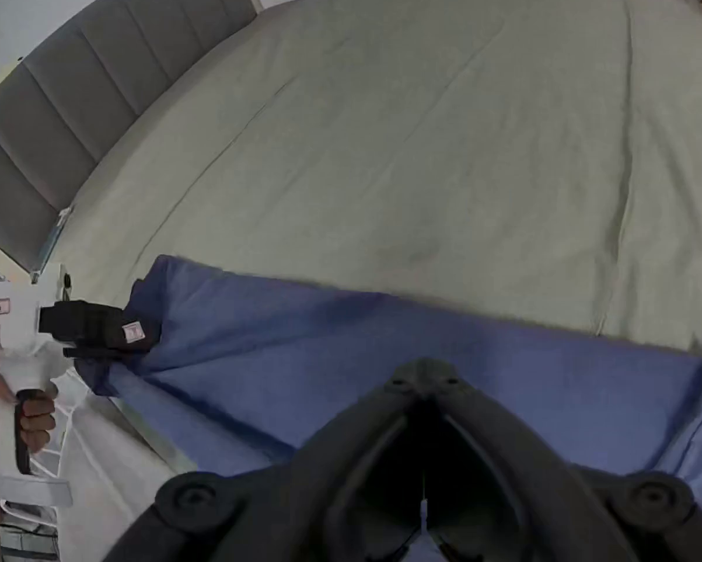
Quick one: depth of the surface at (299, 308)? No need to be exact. about 25 cm
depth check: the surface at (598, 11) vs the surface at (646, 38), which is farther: the surface at (598, 11)
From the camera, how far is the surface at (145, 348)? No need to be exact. about 29 cm
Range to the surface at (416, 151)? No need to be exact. about 30 cm
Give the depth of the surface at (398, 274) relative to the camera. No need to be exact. about 25 cm
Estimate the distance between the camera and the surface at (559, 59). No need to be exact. about 30 cm
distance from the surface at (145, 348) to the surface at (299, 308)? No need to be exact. about 18 cm
